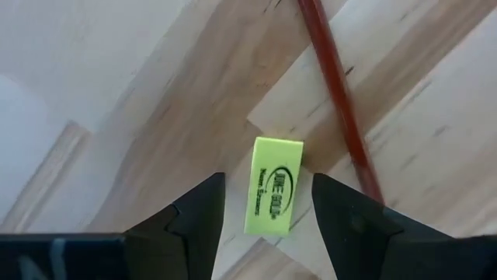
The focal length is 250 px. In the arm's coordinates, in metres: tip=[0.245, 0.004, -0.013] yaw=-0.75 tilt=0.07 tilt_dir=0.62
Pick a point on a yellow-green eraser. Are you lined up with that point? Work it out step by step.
Yellow-green eraser: pixel (273, 187)
Spot straight below the gripper: (273, 185)
Gap right in the picture ≈ 0.001 m
Gap up in the picture ≈ -0.001 m
Picture right, in the arm's axes = (cos(yaw), sin(yaw)) = (cos(-0.75), sin(-0.75)) = (0.732, -0.682)
Picture up, in the arm's axes = (-sin(yaw), cos(yaw)) = (0.682, 0.732)
Move = gap right × picture right + gap up × picture up = 0.001 × (0.732, -0.682) + (-0.001) × (0.682, 0.732) = (0.000, -0.001) m
Goal = tip + move = (0.245, 0.004) + (0.000, -0.001) = (0.245, 0.003) m
Length of the move = √(0.000² + (-0.001)²) = 0.001 m
Lined up (within 0.02 m)? 0.001 < 0.02, so yes
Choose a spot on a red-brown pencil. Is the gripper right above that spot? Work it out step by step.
Red-brown pencil: pixel (337, 101)
Spot straight below the gripper: (273, 185)
Gap right in the picture ≈ 0.027 m
Gap up in the picture ≈ 0.036 m
Picture right, in the arm's axes = (cos(yaw), sin(yaw)) = (cos(-0.75), sin(-0.75)) = (0.732, -0.682)
Picture up, in the arm's axes = (-sin(yaw), cos(yaw)) = (0.682, 0.732)
Move = gap right × picture right + gap up × picture up = 0.027 × (0.732, -0.682) + 0.036 × (0.682, 0.732) = (0.044, 0.008) m
Goal = tip + move = (0.245, 0.004) + (0.044, 0.008) = (0.289, 0.012) m
Length of the move = √(0.044² + 0.008²) = 0.045 m
Lined up (within 0.02 m)? 0.045 ≥ 0.02, so no
